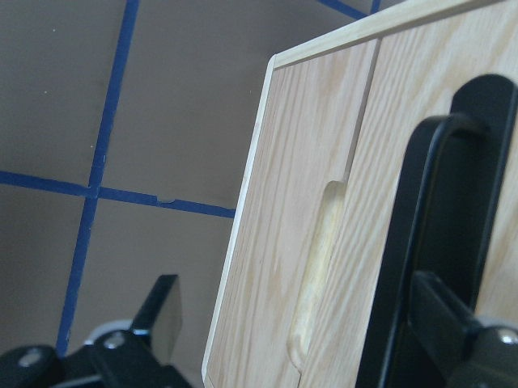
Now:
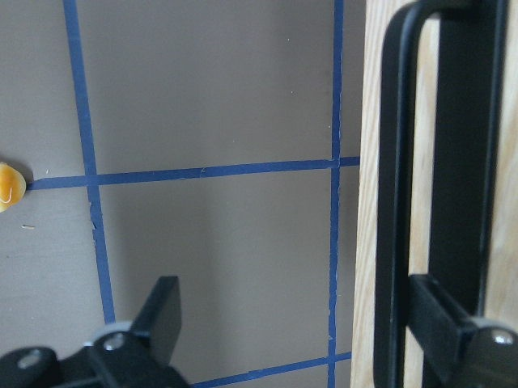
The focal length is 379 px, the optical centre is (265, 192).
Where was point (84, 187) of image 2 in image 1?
out of view
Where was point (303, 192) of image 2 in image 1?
[40, 218]
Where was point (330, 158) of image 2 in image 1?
[86, 185]
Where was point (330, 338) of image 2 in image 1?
out of view
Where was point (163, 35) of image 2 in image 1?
out of view
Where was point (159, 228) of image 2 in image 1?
out of view
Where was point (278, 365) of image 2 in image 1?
out of view
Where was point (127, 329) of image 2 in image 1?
on the gripper
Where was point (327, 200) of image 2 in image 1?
[72, 235]
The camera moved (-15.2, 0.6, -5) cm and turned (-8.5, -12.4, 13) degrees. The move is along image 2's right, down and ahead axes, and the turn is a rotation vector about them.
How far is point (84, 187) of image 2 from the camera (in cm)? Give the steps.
Match in image 1: out of view, so can't triangulate
Depth ≈ 34.3 cm
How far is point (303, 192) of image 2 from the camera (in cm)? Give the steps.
Match in image 1: (40, 218)
Lens distortion: small
Without the rotation = (40, 218) rotated by (8.5, 12.4, -13) degrees = (144, 198)
Disparity in x = 144 − 303 = -159 px
Pixels from centre = 144 − 265 = -121 px
Depth = (focal length × move right − pixels from centre × move ahead) ÷ disparity = (379 × (-15.2) − (-121) × (-5)) ÷ (-159) = (-5760.8 − 605) ÷ (-159) = -6365.8 ÷ (-159) = 40.0 cm
